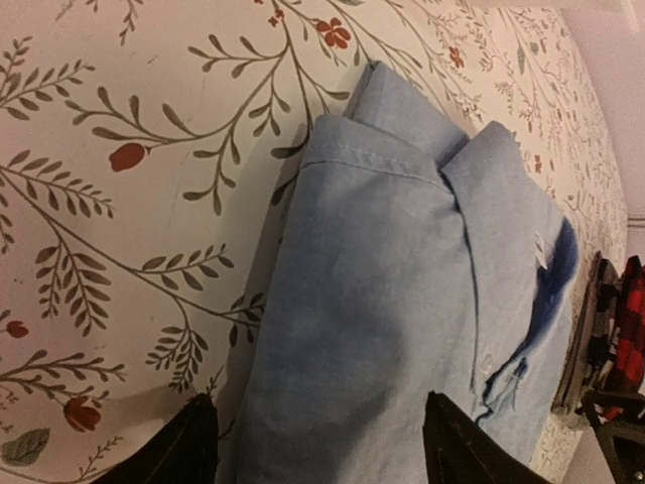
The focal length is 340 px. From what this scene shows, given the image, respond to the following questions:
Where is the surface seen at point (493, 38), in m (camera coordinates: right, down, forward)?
(0.127, -0.145, 0.200)

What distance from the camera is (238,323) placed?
108mm

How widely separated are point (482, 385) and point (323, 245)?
111mm

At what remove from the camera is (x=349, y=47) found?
0.129 meters

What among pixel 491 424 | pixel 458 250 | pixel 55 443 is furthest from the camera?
pixel 491 424

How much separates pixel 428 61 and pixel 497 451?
0.564 feet

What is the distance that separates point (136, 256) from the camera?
0.090m

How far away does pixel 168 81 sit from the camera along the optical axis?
0.092 metres

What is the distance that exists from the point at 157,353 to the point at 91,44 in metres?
0.097

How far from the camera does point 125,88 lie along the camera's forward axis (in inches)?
3.32

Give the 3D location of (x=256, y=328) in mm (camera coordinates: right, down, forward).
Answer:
(-21, 31, 112)

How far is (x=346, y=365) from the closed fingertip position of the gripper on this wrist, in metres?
0.016

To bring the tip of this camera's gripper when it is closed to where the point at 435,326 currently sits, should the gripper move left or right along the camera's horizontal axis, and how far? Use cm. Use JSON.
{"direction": "right", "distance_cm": 4.0}

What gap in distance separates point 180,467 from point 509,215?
0.154 m

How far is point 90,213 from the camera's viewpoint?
0.268ft

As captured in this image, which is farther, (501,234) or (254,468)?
(501,234)

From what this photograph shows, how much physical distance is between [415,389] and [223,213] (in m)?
0.088

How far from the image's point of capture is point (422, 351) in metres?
0.109

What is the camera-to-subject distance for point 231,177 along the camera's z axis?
10.5 cm

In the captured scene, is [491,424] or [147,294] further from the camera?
[491,424]

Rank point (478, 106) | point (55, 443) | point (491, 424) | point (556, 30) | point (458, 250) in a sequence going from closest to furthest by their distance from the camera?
point (55, 443), point (458, 250), point (491, 424), point (478, 106), point (556, 30)

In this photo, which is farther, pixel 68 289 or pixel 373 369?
pixel 373 369

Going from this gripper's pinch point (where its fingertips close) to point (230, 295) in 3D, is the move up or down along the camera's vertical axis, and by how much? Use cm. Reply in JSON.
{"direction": "up", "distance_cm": 3.3}

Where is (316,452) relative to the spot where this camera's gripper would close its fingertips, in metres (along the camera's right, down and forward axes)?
(-0.001, 0.016, 0.000)

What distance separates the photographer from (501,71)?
20.4 cm

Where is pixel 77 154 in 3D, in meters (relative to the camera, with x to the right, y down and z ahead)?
(-0.068, -0.023, 0.078)

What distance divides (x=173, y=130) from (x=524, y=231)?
15.6cm
